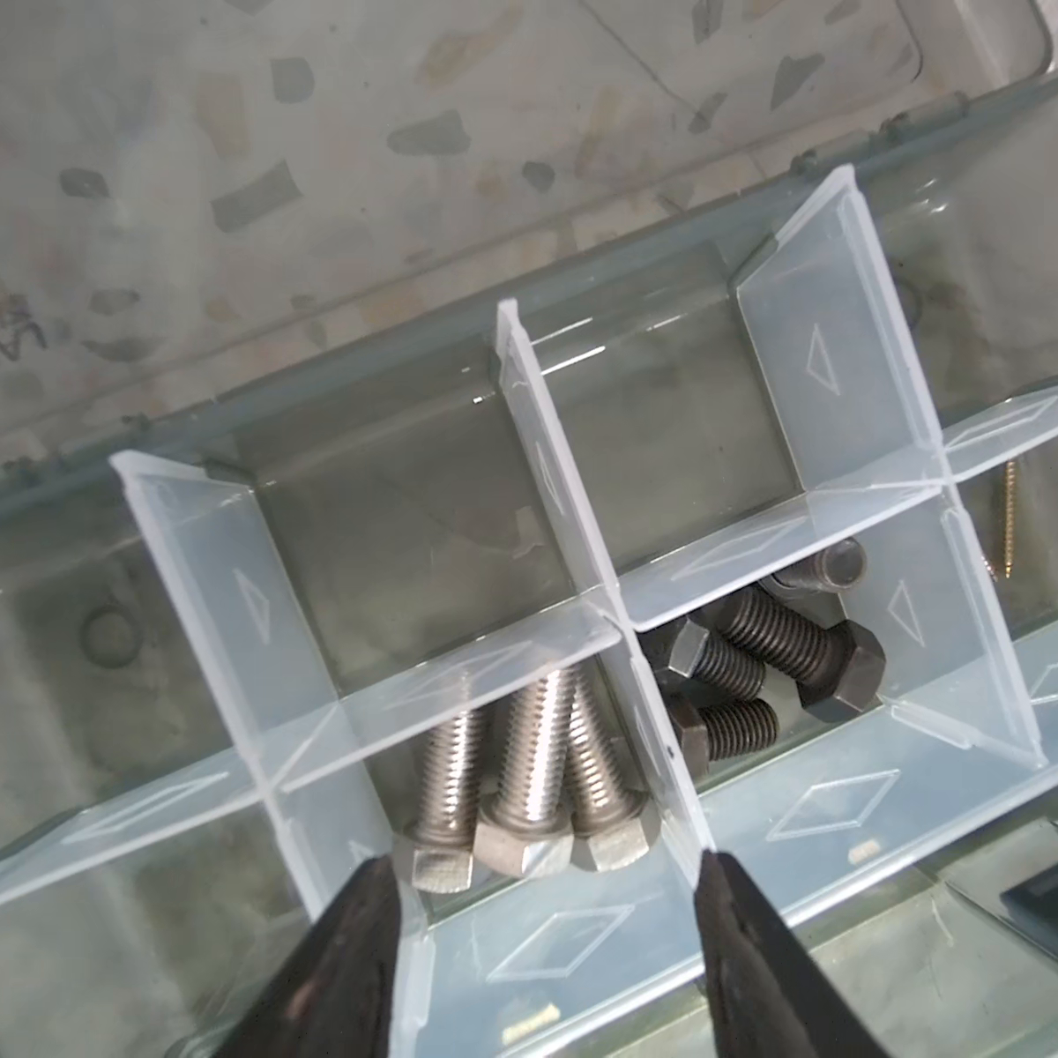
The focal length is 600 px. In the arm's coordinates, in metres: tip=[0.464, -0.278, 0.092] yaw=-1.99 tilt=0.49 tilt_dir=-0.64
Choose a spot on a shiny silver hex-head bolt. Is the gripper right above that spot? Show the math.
Shiny silver hex-head bolt: at (525, 839)
Where the gripper would land: (525, 786)
Offset right in the image ≈ 0.000 m
Offset up in the image ≈ -0.011 m
Image right, in the arm's axes = (cos(yaw), sin(yaw)) = (cos(-1.99), sin(-1.99)) = (-0.407, -0.913)
Image up, in the arm's axes = (-sin(yaw), cos(yaw)) = (0.913, -0.407)
Move = offset right × image right + offset up × image up = 0.000 × (-0.407, -0.913) + (-0.011) × (0.913, -0.407) = (-0.010, 0.004) m
New position = tip + move = (0.464, -0.278) + (-0.010, 0.004) = (0.454, -0.274) m
Length of the move = √((-0.010)² + 0.004²) = 0.011 m
Lined up (within 0.02 m)? 0.011 < 0.02, so yes
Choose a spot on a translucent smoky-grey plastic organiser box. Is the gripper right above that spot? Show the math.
Translucent smoky-grey plastic organiser box: at (578, 942)
Where the gripper would land: (525, 786)
Offset right in the image ≈ 0.012 m
Offset up in the image ≈ -0.031 m
Image right, in the arm's axes = (cos(yaw), sin(yaw)) = (cos(-1.99), sin(-1.99)) = (-0.407, -0.913)
Image up, in the arm's axes = (-sin(yaw), cos(yaw)) = (0.913, -0.407)
Move = offset right × image right + offset up × image up = 0.012 × (-0.407, -0.913) + (-0.031) × (0.913, -0.407) = (-0.033, 0.002) m
New position = tip + move = (0.464, -0.278) + (-0.033, 0.002) = (0.431, -0.276) m
Length of the move = √((-0.033)² + 0.002²) = 0.033 m
Lined up (within 0.02 m)? 0.033 ≥ 0.02, so no
